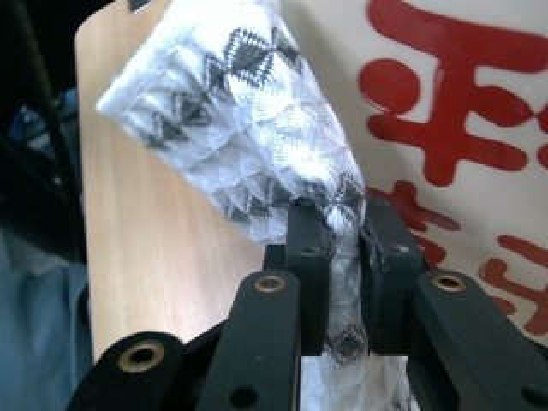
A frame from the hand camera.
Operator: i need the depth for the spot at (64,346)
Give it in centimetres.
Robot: 24.4
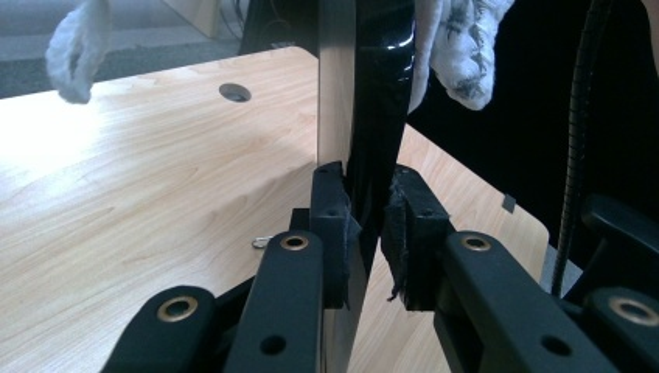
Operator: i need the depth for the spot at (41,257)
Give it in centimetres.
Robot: 27.1
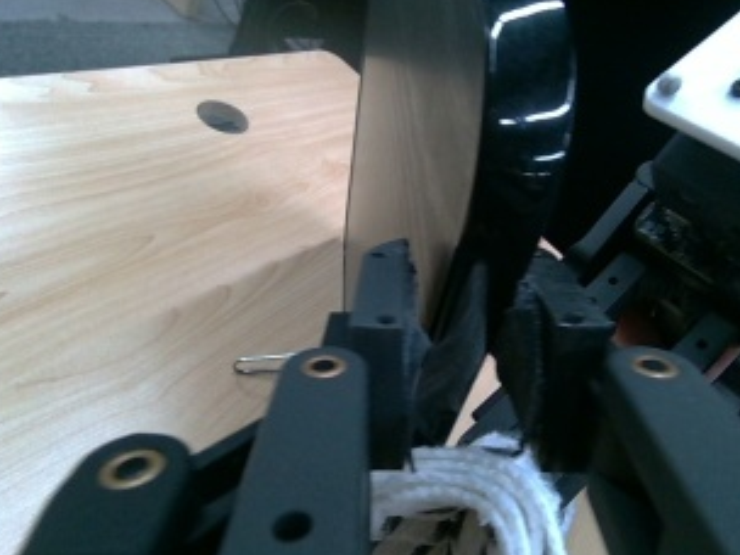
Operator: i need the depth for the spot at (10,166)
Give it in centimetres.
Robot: 37.6
